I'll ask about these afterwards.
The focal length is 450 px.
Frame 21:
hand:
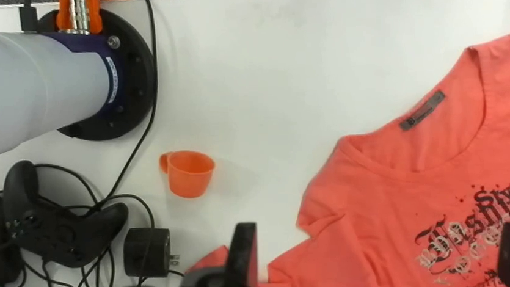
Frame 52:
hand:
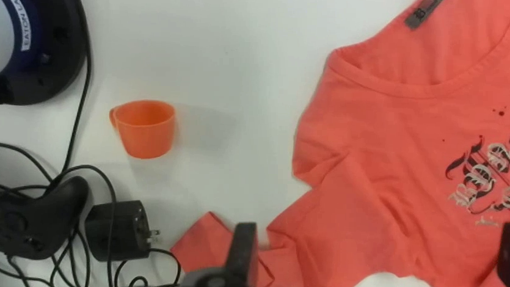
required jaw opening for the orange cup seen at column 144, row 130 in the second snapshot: 54 mm
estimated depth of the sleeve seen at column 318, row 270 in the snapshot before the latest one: 615 mm
